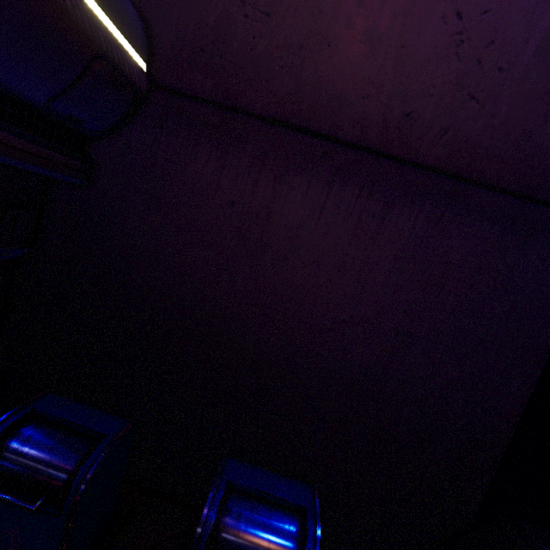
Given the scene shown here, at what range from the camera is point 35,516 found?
1.86 metres

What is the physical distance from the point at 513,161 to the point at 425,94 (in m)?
0.97

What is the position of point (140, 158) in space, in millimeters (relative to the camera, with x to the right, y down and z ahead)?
(-1308, -1132, 2674)

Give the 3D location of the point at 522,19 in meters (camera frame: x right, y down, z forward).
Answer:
(2.09, -2.15, 2.32)

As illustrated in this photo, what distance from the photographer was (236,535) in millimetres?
1876

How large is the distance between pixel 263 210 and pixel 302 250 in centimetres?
53

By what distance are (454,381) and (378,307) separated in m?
1.03

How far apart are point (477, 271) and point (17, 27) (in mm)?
3737

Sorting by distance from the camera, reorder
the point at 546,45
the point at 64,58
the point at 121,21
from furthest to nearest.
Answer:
the point at 546,45 → the point at 121,21 → the point at 64,58

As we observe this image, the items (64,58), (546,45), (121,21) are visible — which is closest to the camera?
(64,58)

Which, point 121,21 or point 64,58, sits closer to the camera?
point 64,58

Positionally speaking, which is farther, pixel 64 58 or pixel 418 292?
pixel 418 292

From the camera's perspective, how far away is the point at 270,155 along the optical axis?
258cm

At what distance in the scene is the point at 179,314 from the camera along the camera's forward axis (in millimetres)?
2799

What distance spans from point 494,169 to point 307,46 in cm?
200

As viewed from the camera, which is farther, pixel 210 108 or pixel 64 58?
pixel 210 108

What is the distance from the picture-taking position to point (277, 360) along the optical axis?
277cm

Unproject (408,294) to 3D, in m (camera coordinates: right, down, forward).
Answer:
(1.27, 0.18, 2.61)

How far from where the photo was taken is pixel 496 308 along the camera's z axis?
8.39ft

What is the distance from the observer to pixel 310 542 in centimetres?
188

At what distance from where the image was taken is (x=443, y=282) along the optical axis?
8.43 feet

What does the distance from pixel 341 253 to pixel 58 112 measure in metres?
2.64

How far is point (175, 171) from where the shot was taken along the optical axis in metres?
2.66
